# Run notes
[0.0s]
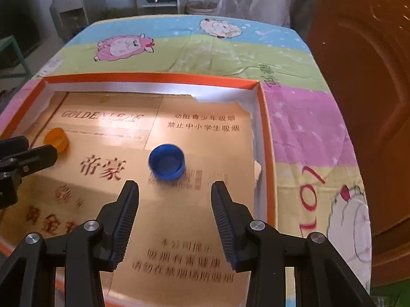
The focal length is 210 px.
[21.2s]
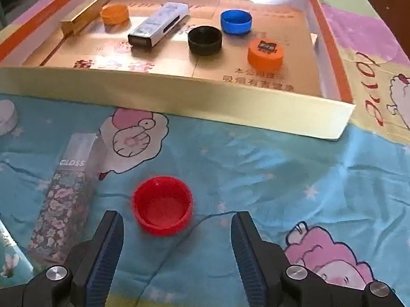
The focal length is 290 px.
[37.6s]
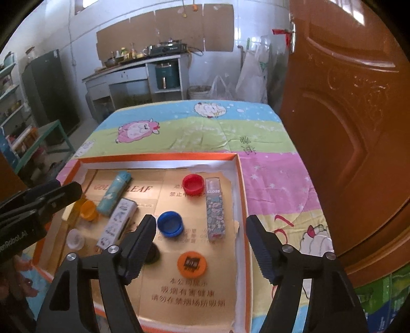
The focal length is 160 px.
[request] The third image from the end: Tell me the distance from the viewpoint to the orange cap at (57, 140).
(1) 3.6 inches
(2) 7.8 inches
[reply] (2)
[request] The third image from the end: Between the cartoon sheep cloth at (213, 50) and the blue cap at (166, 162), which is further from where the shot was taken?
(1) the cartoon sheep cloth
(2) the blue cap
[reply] (1)
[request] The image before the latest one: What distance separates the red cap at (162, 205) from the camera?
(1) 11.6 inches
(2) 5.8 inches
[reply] (2)
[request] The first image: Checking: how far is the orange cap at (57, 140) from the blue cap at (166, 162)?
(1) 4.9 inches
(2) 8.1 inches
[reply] (1)
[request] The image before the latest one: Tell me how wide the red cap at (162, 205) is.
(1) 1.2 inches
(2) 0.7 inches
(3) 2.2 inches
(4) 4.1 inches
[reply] (1)
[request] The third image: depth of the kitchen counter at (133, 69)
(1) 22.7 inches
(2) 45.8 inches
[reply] (2)
